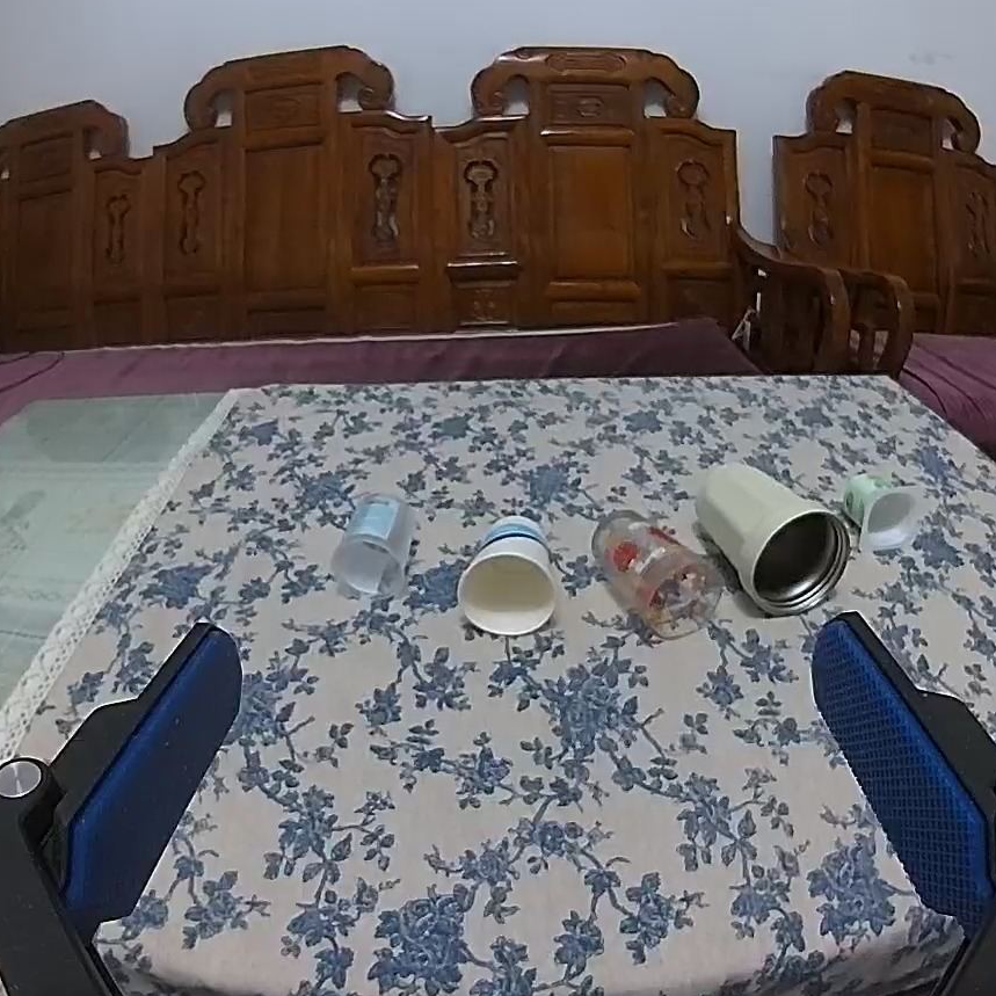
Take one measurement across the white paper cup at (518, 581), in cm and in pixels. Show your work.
True span ≈ 6.9 cm
Edge pixels: (473, 556), (554, 602)
Apparent span = √((554 − 473)² + (602 − 556)²) = 93 px
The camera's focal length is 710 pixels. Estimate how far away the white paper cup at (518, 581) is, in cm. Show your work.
Depth = focal length × true span ÷ apparent span = 710 × 6.9 ÷ 93 = 52.7 cm
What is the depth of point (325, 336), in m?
1.582
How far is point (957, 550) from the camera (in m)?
0.591
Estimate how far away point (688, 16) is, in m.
1.468
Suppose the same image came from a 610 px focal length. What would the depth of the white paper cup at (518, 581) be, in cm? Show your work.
Depth = focal length × true span ÷ apparent span = 610 × 6.9 ÷ 93 = 45.3 cm
